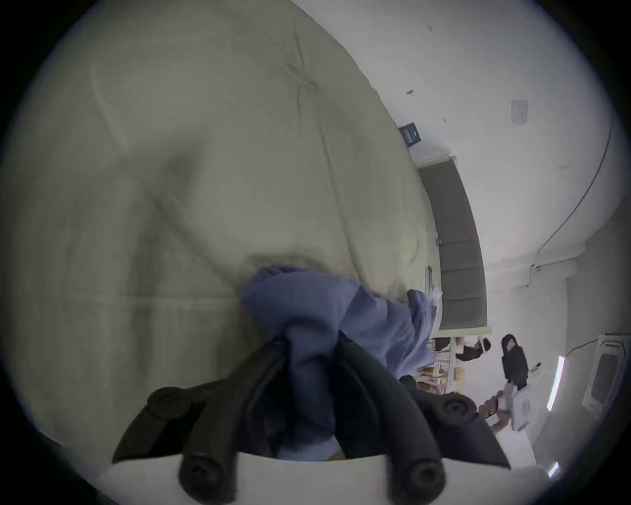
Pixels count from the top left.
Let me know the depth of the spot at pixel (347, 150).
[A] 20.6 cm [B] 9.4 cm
A
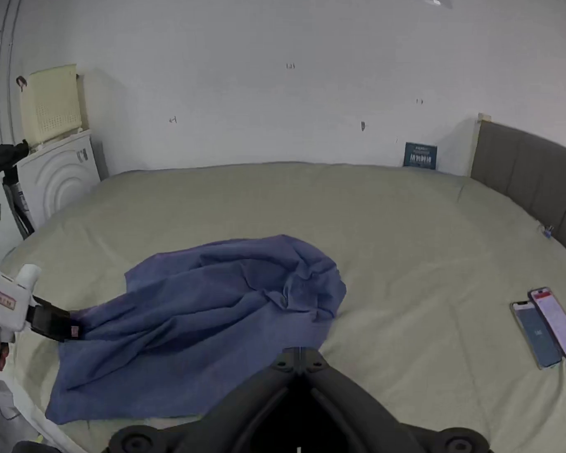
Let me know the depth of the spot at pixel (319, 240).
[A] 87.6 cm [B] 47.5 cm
B
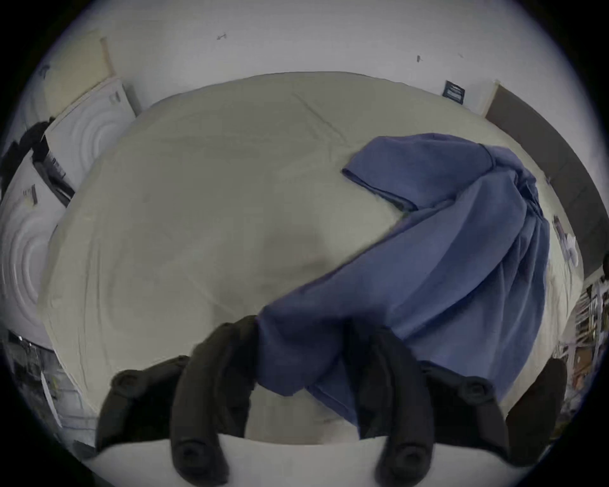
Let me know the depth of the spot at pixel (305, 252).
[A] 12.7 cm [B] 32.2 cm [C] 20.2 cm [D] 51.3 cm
A
